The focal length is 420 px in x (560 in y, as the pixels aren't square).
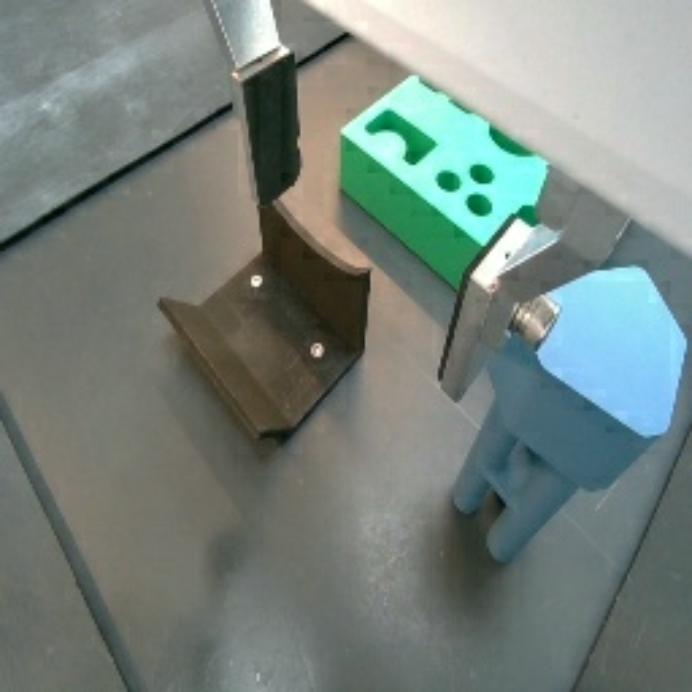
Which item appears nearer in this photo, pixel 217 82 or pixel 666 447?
pixel 666 447

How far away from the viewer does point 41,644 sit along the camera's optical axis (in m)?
0.222

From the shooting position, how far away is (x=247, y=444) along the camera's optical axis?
0.307 meters

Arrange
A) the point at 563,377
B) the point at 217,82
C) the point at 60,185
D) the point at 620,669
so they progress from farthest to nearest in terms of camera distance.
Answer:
the point at 217,82 → the point at 60,185 → the point at 620,669 → the point at 563,377

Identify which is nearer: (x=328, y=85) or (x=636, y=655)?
(x=636, y=655)

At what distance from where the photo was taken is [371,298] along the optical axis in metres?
0.369

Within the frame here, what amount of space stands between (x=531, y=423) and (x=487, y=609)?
0.419 feet

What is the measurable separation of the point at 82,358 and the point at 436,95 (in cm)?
37.2

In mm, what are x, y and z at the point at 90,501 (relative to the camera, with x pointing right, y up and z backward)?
(-169, -80, -286)

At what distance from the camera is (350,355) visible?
33.5cm

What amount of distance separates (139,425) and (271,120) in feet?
0.757

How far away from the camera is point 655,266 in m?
0.394

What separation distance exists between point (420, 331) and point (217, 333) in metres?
0.167

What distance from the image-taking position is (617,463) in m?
0.163

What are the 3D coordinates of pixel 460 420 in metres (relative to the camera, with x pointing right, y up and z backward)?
(0.093, -0.042, -0.319)

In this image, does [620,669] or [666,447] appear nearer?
[620,669]

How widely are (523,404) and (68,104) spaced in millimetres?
478

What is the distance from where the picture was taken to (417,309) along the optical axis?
365 millimetres

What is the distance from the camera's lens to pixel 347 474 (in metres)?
0.299

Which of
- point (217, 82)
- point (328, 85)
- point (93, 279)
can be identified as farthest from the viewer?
point (328, 85)

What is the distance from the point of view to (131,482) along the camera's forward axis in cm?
29.3

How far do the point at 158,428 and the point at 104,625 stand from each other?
0.330 feet

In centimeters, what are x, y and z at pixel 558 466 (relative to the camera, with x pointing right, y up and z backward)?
(9.7, -4.0, -18.4)
